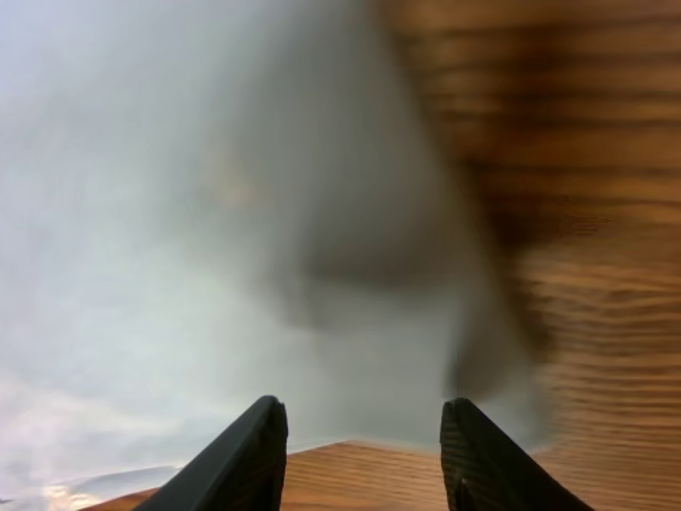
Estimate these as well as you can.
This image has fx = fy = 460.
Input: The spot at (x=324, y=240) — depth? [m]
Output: about 0.121 m
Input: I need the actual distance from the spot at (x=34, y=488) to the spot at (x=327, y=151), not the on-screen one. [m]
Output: about 0.228 m
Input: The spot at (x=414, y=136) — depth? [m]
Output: about 0.102 m
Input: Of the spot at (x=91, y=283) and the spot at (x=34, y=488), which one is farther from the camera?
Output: the spot at (x=34, y=488)
